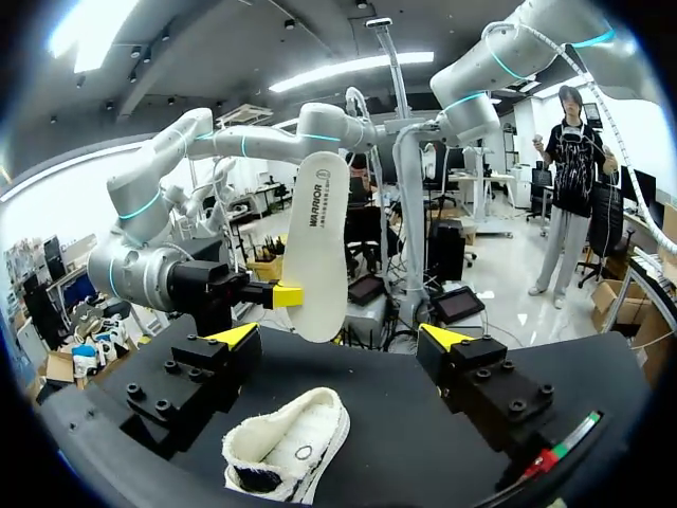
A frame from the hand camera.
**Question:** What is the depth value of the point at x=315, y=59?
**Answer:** 3.06 metres.

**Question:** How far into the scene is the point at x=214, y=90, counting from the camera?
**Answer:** 3.21 metres.

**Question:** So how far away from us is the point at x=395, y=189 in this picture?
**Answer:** 1.47 metres.

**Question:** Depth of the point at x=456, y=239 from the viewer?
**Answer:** 1.25 metres.

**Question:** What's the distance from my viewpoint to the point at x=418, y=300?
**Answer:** 1.16 metres.

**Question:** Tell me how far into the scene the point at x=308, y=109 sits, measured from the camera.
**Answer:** 0.49 metres.

